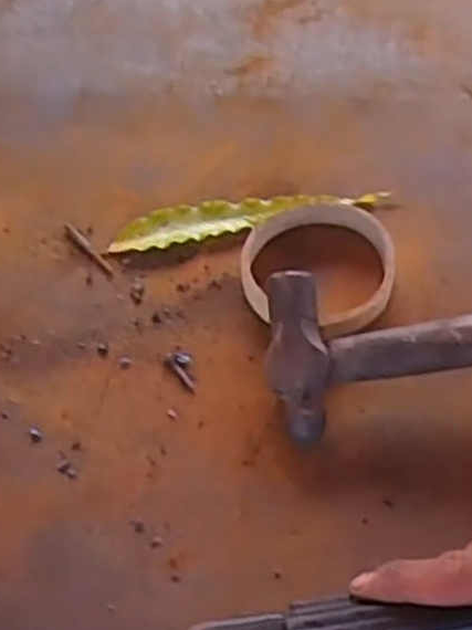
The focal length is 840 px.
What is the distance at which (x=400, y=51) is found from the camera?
0.598 meters

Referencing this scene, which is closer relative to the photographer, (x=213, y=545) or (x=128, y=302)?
(x=213, y=545)

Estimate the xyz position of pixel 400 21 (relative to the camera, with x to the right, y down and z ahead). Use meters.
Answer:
(0.124, -0.223, 0.617)

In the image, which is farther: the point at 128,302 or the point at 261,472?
the point at 128,302

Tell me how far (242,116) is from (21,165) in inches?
5.85

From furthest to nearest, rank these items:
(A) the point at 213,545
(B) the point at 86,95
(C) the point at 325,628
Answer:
(B) the point at 86,95
(A) the point at 213,545
(C) the point at 325,628

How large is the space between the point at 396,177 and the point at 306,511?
0.743ft

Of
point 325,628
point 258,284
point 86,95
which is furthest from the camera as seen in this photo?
point 86,95

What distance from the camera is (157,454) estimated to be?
45.0 cm

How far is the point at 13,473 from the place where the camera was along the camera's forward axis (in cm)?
44.5

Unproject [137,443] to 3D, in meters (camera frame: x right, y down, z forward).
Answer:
(-0.051, 0.067, 0.454)

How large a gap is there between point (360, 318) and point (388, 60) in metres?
0.225

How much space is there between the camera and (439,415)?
45.0 centimetres

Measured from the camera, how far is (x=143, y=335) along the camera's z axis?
0.487m

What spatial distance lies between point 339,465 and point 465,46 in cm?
34.2

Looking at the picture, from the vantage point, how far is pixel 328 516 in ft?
1.404

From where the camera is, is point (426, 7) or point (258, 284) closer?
point (258, 284)

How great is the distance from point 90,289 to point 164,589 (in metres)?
0.178

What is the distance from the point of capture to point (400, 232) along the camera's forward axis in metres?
0.518

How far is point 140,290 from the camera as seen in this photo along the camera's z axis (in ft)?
1.644

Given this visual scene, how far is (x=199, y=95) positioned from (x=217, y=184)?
82 millimetres

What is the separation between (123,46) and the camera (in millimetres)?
593

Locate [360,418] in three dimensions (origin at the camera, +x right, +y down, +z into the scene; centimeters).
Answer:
(6.7, 5.5, 45.5)
